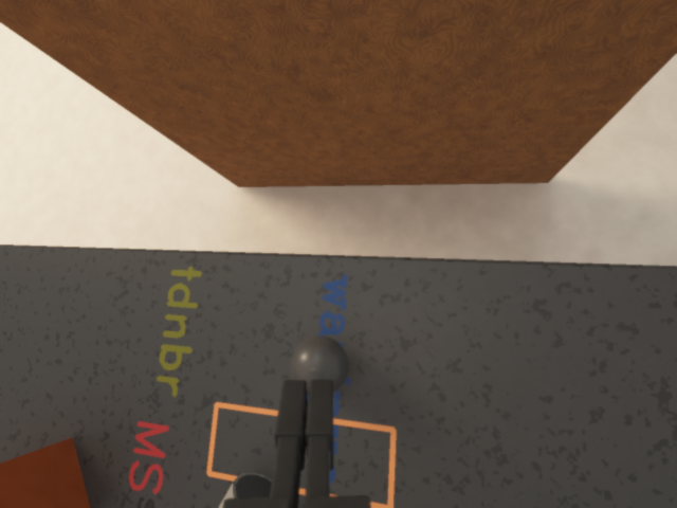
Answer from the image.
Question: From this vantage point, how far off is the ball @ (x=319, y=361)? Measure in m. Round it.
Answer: 0.17 m.

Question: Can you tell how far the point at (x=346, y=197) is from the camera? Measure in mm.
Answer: 1131 mm.

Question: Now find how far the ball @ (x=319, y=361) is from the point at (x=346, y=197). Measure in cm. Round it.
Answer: 99 cm.

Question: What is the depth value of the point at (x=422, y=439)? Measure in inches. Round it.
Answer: 7 in.

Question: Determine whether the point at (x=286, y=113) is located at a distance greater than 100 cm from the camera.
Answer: Nope.

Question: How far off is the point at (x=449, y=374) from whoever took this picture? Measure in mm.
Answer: 182 mm.

